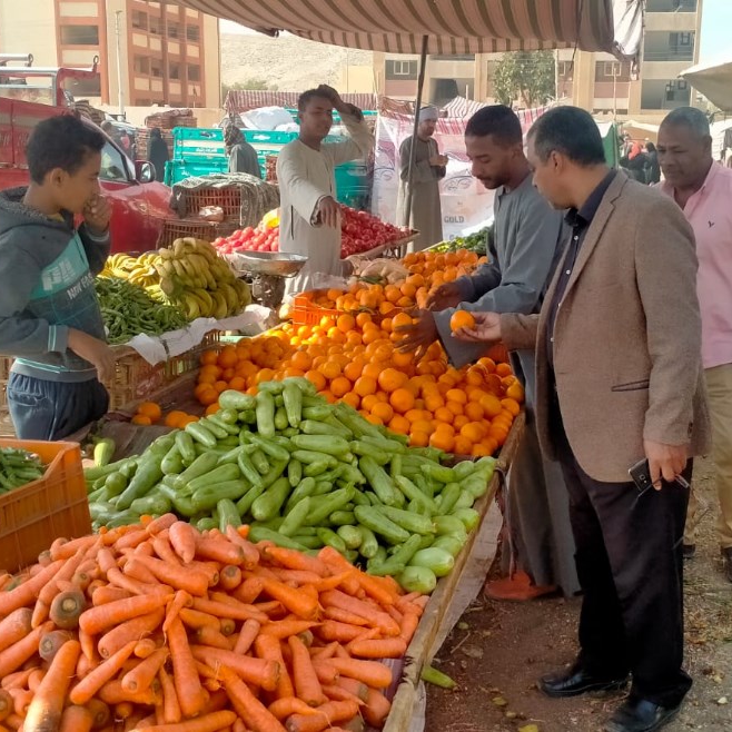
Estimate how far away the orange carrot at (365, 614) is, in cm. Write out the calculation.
Edge pixels: (321, 592), (400, 629)
Real span ≈ 25.6 cm
Span in pixels = √((400 − 321)² + (629 − 592)²) = 87 px
Focal length ≈ 890 px
Depth = focal length × real span ÷ span in pixels = 890 × 25.6 ÷ 87 = 261.9 cm
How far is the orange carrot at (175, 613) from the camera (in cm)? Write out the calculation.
Edge pixels: (185, 590), (163, 633)
Real span ≈ 11.9 cm
Span in pixels = √((185 − 163)² + (633 − 590)²) = 48 px
Depth = focal length × real span ÷ span in pixels = 890 × 11.9 ÷ 48 = 220.6 cm
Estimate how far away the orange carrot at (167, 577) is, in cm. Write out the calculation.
Edge pixels: (132, 558), (209, 582)
Real span ≈ 20.6 cm
Span in pixels = √((209 − 132)² + (582 − 558)²) = 81 px
Depth = focal length × real span ÷ span in pixels = 890 × 20.6 ÷ 81 = 226.3 cm
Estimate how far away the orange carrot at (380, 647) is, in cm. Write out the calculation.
Edge pixels: (345, 648), (407, 646)
Real span ≈ 17.4 cm
Span in pixels = √((407 − 345)² + (648 − 646)²) = 62 px
Depth = focal length × real span ÷ span in pixels = 890 × 17.4 ÷ 62 = 249.8 cm
